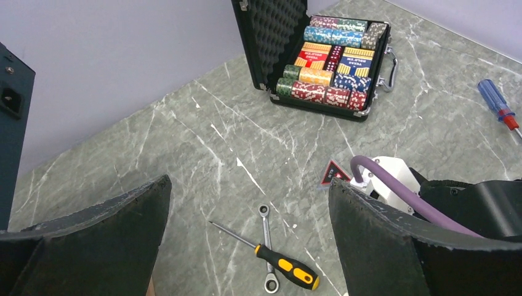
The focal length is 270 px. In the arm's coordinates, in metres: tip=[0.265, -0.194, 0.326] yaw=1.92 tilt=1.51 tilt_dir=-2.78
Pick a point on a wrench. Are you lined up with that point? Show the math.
Wrench: at (271, 280)
Spot straight below the gripper: (283, 279)
Error right in the picture ≈ -0.019 m
Error up in the picture ≈ -0.002 m
Picture right, in the arm's axes = (cos(yaw), sin(yaw)) = (cos(1.92), sin(1.92)) = (-0.342, 0.940)
Picture up, in the arm's axes = (-sin(yaw), cos(yaw)) = (-0.940, -0.342)
Move = error right * picture right + error up * picture up = -0.019 * (-0.342, 0.940) + (-0.002) * (-0.940, -0.342) = (0.008, -0.017) m
Goal = tip + move = (0.265, -0.194) + (0.008, -0.017) = (0.273, -0.211) m
Distance to move = sqrt(0.008^2 + (-0.017)^2) = 0.019 m
Lined up (within 0.02 m)? 0.019 < 0.02, so yes
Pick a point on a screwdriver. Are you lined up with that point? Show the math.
Screwdriver: at (296, 271)
Spot straight below the gripper: (283, 279)
Error right in the picture ≈ 0.020 m
Error up in the picture ≈ 0.005 m
Picture right, in the arm's axes = (cos(yaw), sin(yaw)) = (cos(1.92), sin(1.92)) = (-0.342, 0.940)
Picture up, in the arm's axes = (-sin(yaw), cos(yaw)) = (-0.940, -0.342)
Move = error right * picture right + error up * picture up = 0.020 * (-0.342, 0.940) + 0.005 * (-0.940, -0.342) = (-0.012, 0.017) m
Goal = tip + move = (0.265, -0.194) + (-0.012, 0.017) = (0.253, -0.177) m
Distance to move = sqrt((-0.012)^2 + 0.017^2) = 0.021 m
Lined up (within 0.02 m)? 0.021 >= 0.02, so no
